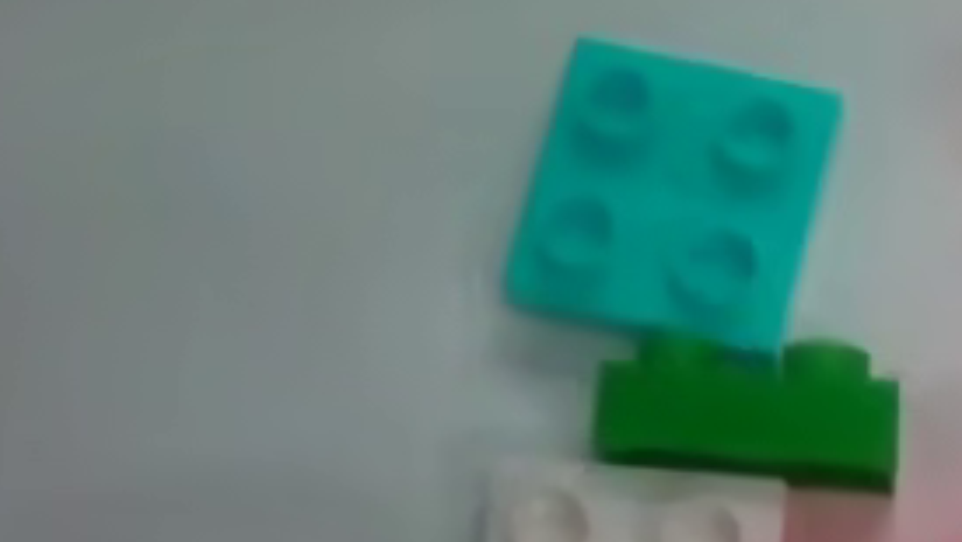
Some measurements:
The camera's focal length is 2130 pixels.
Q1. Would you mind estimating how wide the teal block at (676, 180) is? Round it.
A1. roughly 3 centimetres

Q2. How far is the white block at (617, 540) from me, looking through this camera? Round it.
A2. roughly 22 centimetres

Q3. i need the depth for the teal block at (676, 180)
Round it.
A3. roughly 23 centimetres

